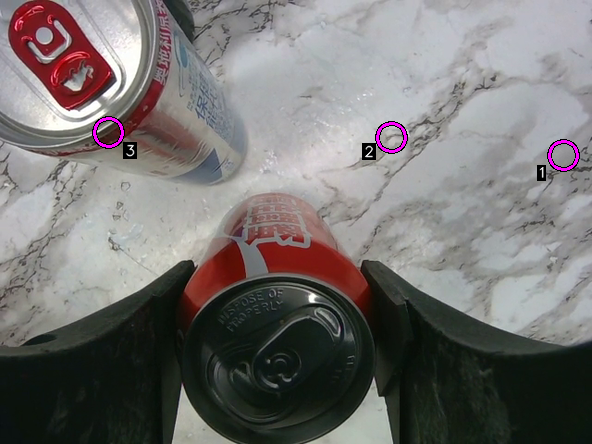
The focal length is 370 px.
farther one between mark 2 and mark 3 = Mark 2
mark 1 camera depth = 21.2 centimeters
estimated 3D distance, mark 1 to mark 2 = 10.2 centimeters
